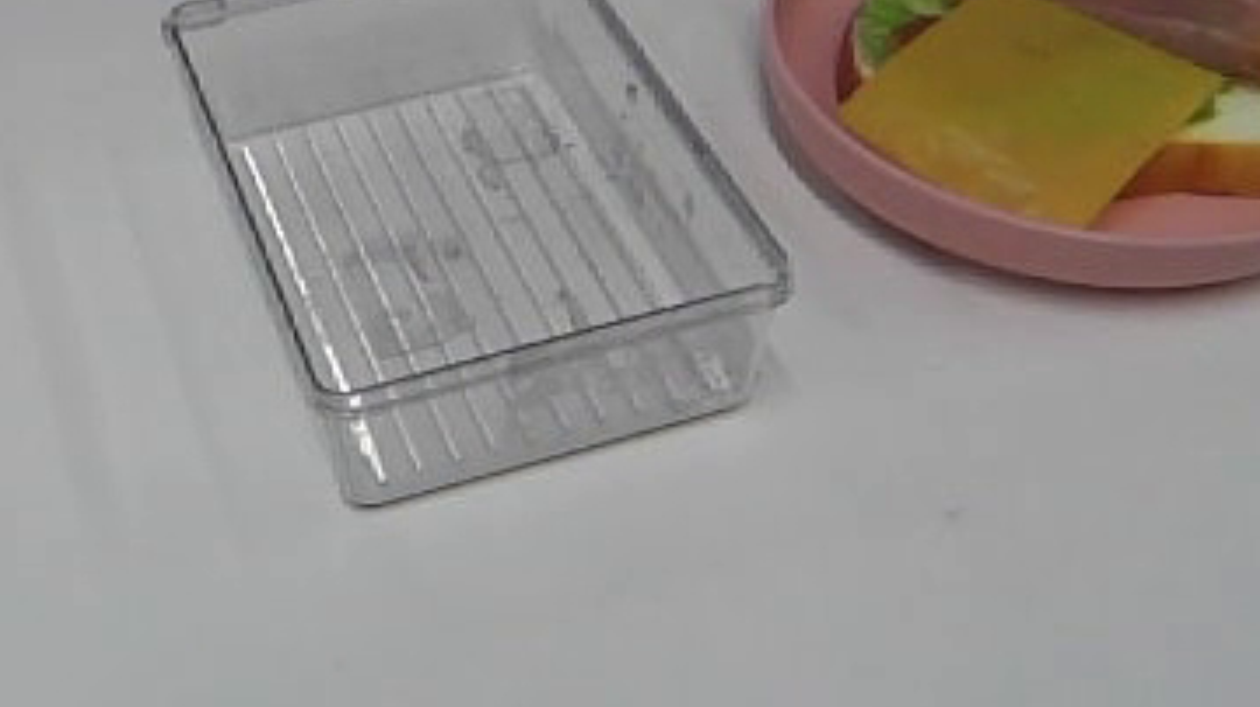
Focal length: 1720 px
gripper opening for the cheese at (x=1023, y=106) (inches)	3.2
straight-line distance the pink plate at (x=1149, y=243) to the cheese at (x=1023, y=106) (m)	0.067
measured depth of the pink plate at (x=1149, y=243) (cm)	49.2
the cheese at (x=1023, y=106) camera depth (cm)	53.2
